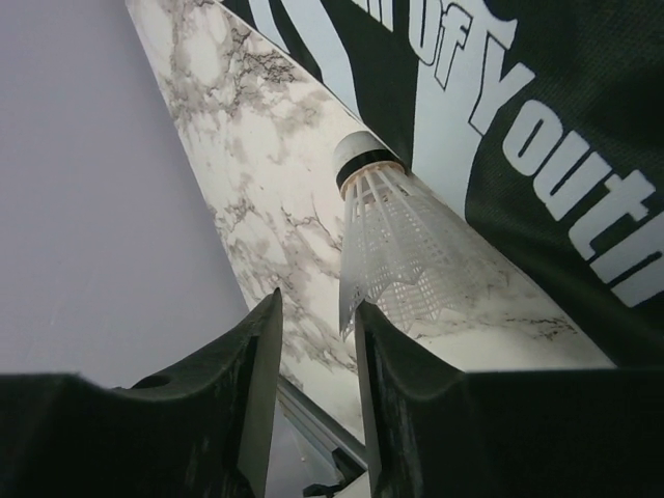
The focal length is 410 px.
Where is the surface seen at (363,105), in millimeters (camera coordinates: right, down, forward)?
(10, -51, 142)

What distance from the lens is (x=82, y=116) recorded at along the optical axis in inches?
18.70

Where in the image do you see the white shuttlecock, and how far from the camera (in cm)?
[399, 239], 12.8 cm

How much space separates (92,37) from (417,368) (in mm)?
567

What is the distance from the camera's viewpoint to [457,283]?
168mm

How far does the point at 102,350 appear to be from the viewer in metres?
0.499

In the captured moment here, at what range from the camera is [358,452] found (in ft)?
1.252

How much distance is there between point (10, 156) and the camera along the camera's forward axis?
447mm

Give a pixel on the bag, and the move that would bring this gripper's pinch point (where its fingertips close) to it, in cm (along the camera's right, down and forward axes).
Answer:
(540, 125), offset (4.3, -4.2, -7.6)

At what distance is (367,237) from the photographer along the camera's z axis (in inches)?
5.33

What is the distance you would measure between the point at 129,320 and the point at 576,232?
53.9 cm

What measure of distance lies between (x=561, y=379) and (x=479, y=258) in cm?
12.2

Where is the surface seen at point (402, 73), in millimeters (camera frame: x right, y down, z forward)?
(18, -47, 106)

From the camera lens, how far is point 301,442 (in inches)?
23.28

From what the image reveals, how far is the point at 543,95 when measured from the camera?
6.9cm

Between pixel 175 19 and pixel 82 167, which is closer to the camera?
pixel 175 19

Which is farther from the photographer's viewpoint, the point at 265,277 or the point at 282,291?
the point at 265,277

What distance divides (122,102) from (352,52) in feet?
1.537

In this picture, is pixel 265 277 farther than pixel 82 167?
No
